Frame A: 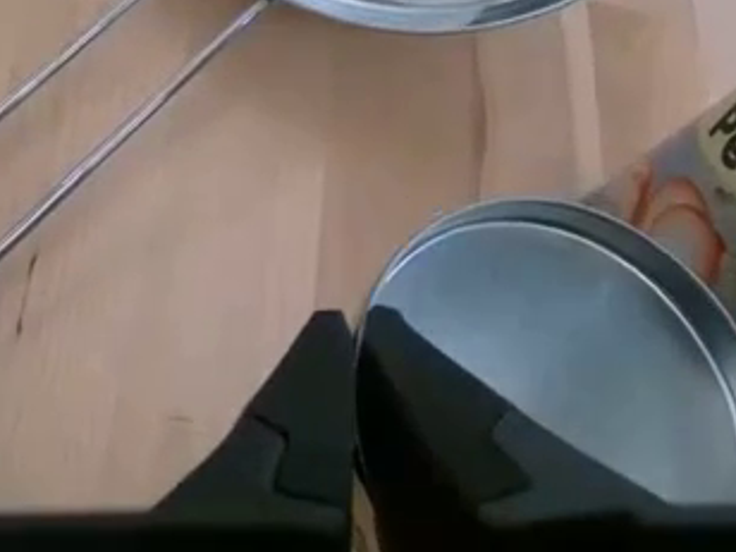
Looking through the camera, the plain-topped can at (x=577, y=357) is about 126 mm away.
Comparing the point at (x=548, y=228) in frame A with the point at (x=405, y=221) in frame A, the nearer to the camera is the point at (x=548, y=228) in frame A.
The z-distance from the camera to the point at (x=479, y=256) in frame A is 124 mm.
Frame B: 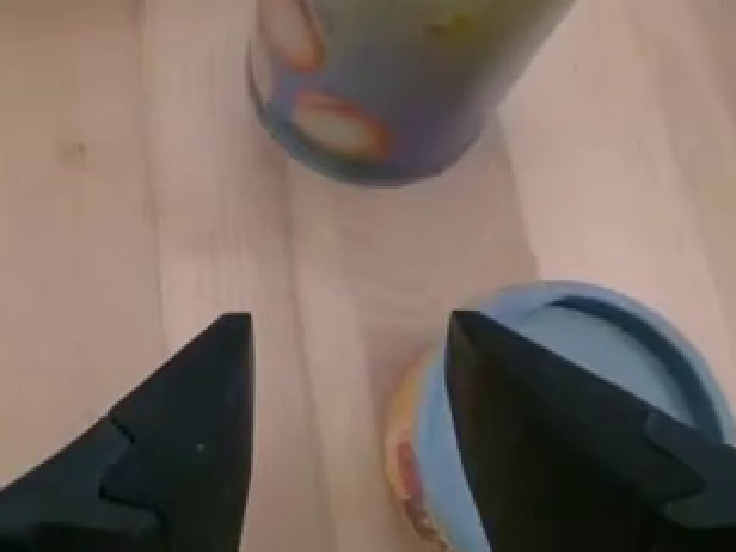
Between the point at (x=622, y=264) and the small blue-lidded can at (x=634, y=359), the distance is 46 mm.
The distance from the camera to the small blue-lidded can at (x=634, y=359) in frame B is 170 mm.
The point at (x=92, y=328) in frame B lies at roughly 177 mm from the camera.
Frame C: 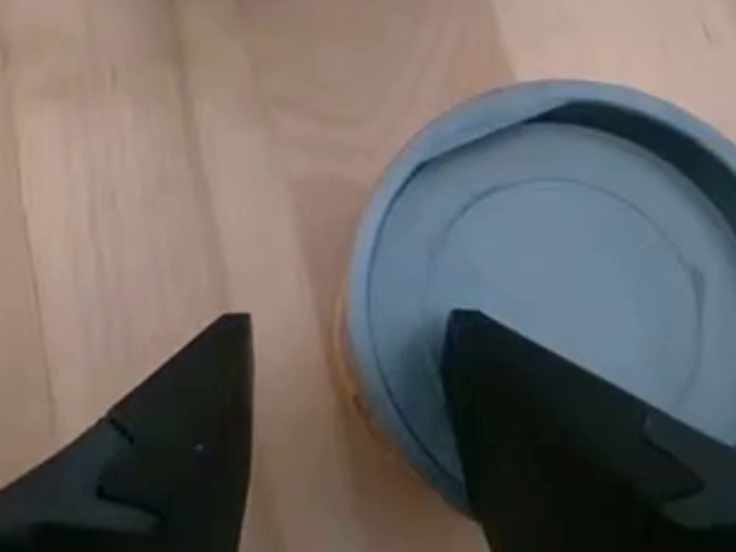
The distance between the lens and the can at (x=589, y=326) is 116 mm.
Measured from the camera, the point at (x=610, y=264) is 118 mm away.
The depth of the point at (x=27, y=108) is 132 mm.
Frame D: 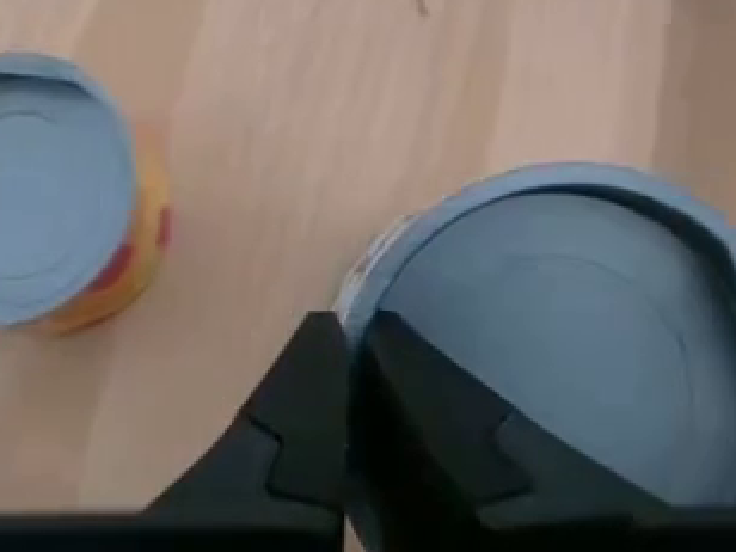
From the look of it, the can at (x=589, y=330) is 113 mm from the camera.
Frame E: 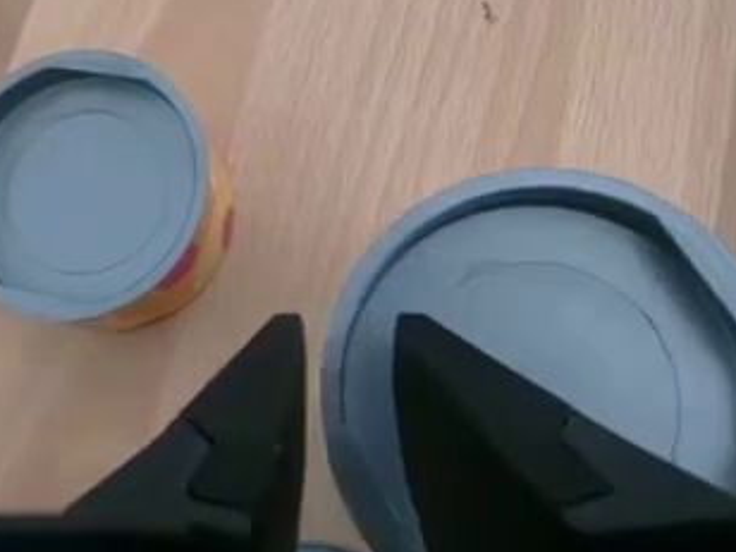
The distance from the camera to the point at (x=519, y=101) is 206 mm.
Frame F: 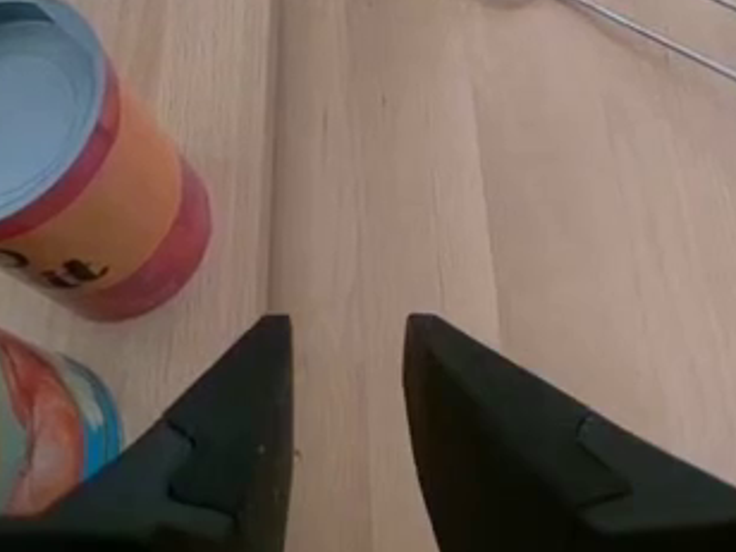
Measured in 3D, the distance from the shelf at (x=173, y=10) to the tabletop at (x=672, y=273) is 200 mm.
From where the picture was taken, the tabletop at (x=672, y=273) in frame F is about 271 mm away.
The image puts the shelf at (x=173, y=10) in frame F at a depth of 278 mm.
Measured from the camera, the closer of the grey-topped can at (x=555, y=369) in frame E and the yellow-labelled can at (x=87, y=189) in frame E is the grey-topped can.
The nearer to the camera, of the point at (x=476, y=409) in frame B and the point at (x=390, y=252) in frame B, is the point at (x=476, y=409) in frame B.
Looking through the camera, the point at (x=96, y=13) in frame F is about 282 mm away.
